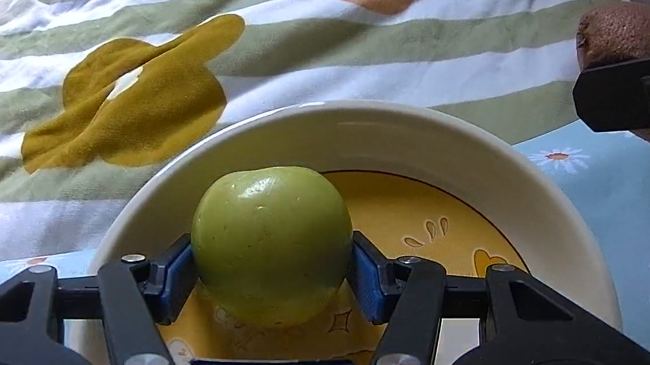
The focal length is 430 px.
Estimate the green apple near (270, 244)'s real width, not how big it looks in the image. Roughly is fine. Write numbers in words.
five centimetres
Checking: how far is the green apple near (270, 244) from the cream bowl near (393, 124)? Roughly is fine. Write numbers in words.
eight centimetres
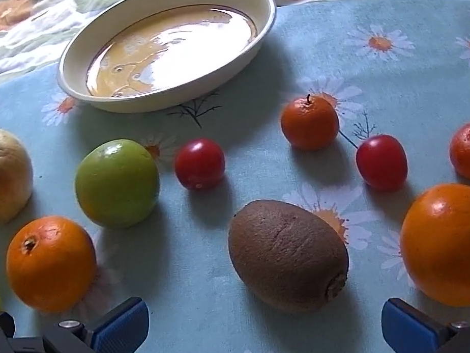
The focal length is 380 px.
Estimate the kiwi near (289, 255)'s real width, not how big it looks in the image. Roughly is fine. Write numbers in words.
seven centimetres
